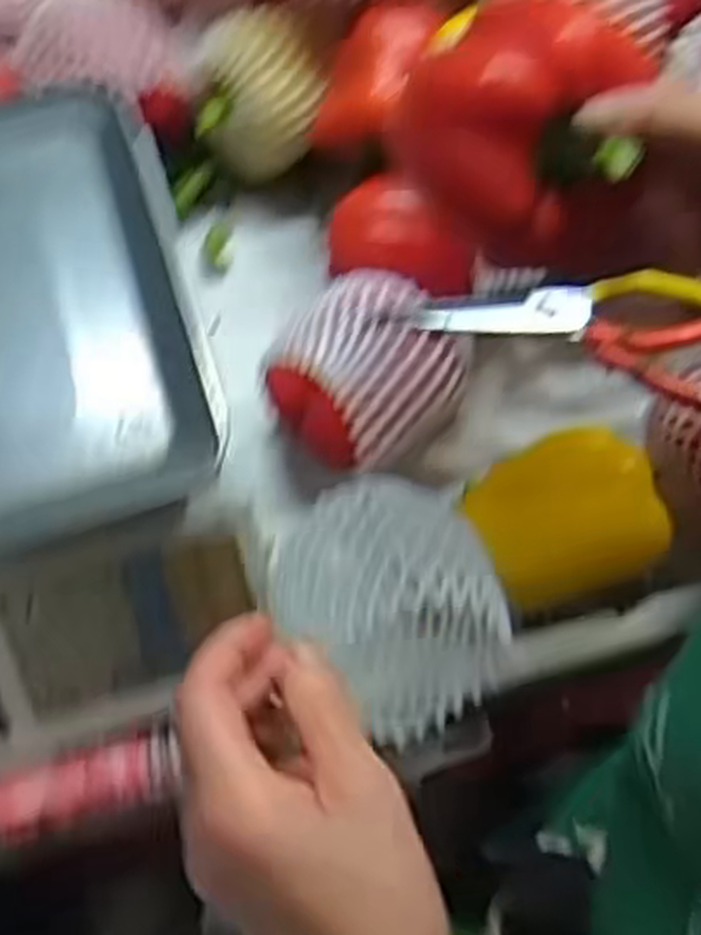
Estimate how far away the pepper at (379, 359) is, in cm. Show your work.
Opposite edges: (287, 430), (428, 295)
True size ≈ 10.5 cm
Apparent size = √((428 − 287)² + (430 − 295)²) = 195 px
Focal length ≈ 1080 px
Depth = focal length × true size ÷ apparent size = 1080 × 10.5 ÷ 195 = 58.2 cm
